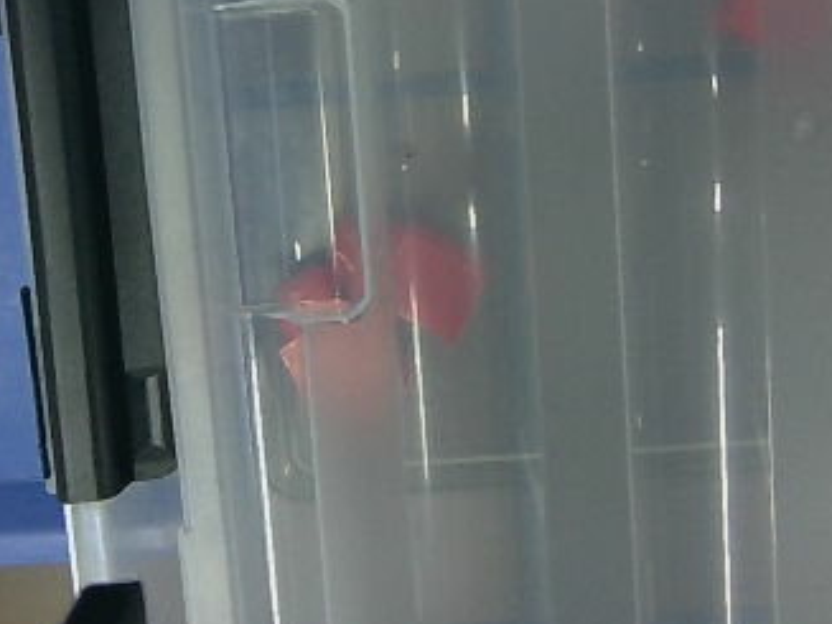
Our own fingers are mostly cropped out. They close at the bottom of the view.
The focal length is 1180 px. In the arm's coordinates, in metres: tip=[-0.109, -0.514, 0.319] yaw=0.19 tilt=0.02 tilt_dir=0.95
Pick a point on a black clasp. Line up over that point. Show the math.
Black clasp: at (75, 148)
Going straight down, the gripper lands at: (437, 248)
Gap right in the image ≈ -0.090 m
Gap up in the image ≈ 0.054 m
Image right, in the arm's axes = (cos(yaw), sin(yaw)) = (cos(0.19), sin(0.19)) = (0.982, 0.189)
Image up, in the arm's axes = (-sin(yaw), cos(yaw)) = (-0.189, 0.982)
Move = gap right · image right + gap up · image up = -0.090 · (0.982, 0.189) + 0.054 · (-0.189, 0.982) = (-0.099, 0.036) m
Target = tip + move = (-0.109, -0.514) + (-0.099, 0.036) = (-0.208, -0.478) m
Distance to move = √((-0.099)² + 0.036²) = 0.105 m
Lined up already (within 0.02 m)? 0.105 ≥ 0.02, so no
